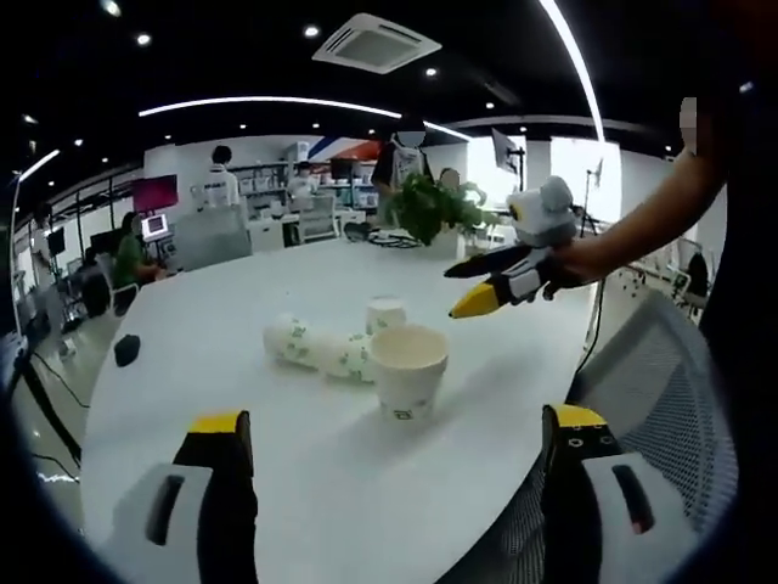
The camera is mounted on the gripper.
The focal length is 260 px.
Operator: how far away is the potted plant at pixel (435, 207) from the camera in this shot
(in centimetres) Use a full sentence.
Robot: Along the camera's viewing axis, the potted plant at pixel (435, 207) is 80.5 centimetres out.
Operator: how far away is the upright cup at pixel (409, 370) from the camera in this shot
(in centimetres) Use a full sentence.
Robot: Along the camera's viewing axis, the upright cup at pixel (409, 370) is 20.0 centimetres out.
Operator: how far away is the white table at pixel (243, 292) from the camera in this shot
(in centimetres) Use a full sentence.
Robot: Along the camera's viewing axis, the white table at pixel (243, 292) is 61.6 centimetres out.
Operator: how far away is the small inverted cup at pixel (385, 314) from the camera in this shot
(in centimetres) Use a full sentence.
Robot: Along the camera's viewing axis, the small inverted cup at pixel (385, 314) is 33.3 centimetres out.
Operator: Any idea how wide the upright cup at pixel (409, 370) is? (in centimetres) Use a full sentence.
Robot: In reality, the upright cup at pixel (409, 370) is 6.4 centimetres wide.
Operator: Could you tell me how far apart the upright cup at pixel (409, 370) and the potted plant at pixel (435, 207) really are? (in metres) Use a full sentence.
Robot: The actual distance between the upright cup at pixel (409, 370) and the potted plant at pixel (435, 207) is close to 0.703 metres.
